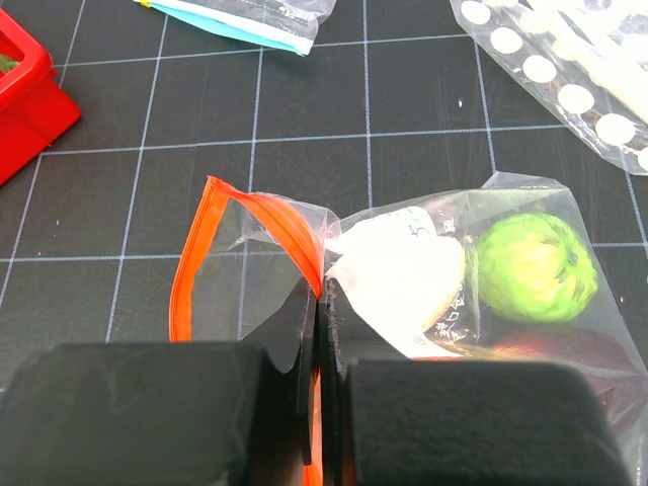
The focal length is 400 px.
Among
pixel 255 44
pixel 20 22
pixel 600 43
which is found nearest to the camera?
pixel 600 43

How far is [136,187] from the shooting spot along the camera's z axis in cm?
35.9

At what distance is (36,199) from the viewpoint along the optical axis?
365 millimetres

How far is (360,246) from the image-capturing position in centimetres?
32.6

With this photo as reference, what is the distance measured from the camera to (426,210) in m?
0.33

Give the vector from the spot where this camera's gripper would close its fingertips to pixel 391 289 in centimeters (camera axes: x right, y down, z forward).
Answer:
(5.4, 1.8, 16.0)

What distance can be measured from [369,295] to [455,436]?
28.1 centimetres

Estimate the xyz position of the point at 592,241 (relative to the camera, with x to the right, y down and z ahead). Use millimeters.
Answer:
(206, -1, 303)

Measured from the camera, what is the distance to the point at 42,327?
0.32 m

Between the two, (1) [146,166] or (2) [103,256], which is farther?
(1) [146,166]

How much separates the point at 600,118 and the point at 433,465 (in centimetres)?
39.8

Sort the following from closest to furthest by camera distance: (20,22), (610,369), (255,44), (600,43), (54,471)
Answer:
(54,471) < (610,369) < (600,43) < (255,44) < (20,22)

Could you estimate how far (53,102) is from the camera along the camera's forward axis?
0.35m

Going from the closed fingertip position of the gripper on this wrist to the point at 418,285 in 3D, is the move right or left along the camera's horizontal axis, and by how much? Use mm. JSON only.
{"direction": "right", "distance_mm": 75}

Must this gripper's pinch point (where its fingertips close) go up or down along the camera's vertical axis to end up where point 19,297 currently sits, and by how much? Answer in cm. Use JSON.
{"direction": "down", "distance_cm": 2.9}

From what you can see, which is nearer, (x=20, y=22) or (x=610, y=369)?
(x=610, y=369)

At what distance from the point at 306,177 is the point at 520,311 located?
0.661 ft

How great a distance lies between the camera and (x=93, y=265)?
338mm

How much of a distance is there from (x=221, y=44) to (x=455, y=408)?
44.8 cm

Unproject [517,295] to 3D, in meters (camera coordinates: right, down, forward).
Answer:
(0.143, 0.039, 0.294)

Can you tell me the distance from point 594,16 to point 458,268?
10.21 inches

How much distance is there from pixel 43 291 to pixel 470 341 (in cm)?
35.4

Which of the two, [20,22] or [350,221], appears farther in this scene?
[20,22]

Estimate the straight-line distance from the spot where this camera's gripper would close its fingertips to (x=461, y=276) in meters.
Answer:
0.20

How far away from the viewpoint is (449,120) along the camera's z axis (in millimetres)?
350

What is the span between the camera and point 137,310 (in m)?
0.32

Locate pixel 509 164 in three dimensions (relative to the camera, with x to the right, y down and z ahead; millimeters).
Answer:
(154, -65, 331)
